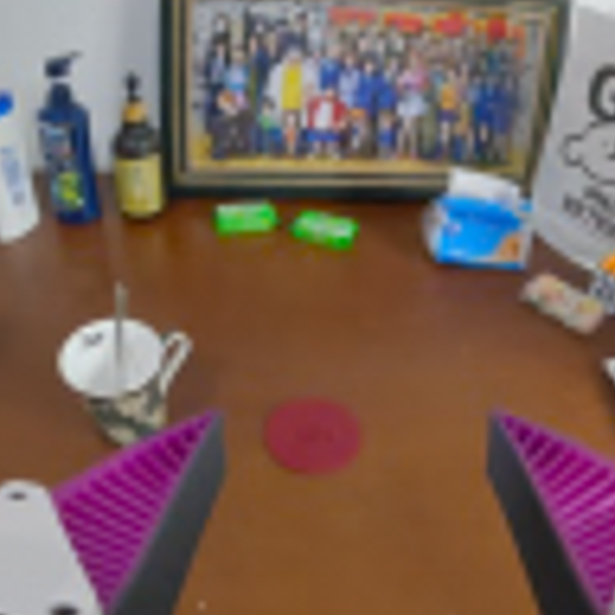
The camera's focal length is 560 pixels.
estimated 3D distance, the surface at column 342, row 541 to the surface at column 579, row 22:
672 millimetres
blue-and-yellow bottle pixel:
column 67, row 169
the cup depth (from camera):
500 millimetres
